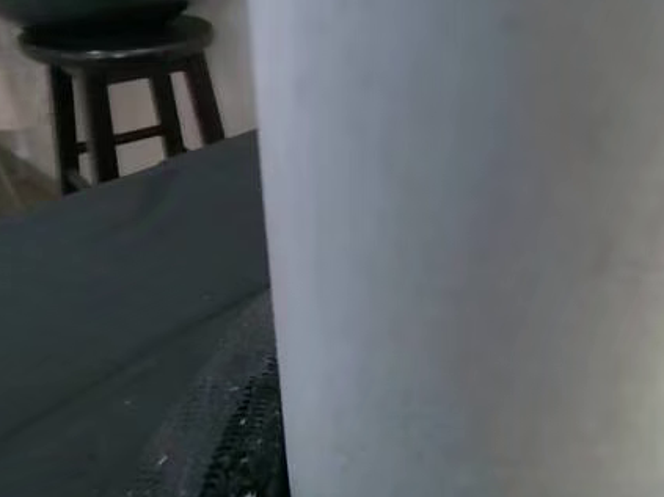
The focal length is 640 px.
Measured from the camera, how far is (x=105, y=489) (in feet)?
0.779

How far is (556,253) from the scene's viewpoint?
0.052 metres

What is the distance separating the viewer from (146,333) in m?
0.306

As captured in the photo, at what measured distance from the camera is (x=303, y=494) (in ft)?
0.205

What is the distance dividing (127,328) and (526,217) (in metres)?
0.283

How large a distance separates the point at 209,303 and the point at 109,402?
2.76 inches

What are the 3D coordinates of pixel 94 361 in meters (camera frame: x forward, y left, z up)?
(0.291, 0.103, -0.049)

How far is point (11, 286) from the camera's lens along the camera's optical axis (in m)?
0.339

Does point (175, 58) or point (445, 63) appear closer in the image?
point (445, 63)

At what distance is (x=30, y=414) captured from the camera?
0.266 meters

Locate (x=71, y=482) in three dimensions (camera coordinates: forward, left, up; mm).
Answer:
(241, 92, -83)

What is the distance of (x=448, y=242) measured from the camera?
2.11 inches

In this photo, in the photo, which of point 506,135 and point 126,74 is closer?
point 506,135

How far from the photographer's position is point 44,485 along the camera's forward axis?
0.240 metres

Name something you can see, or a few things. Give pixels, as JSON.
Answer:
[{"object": "stool", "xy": [123, 87]}]

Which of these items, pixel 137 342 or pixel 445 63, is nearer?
pixel 445 63
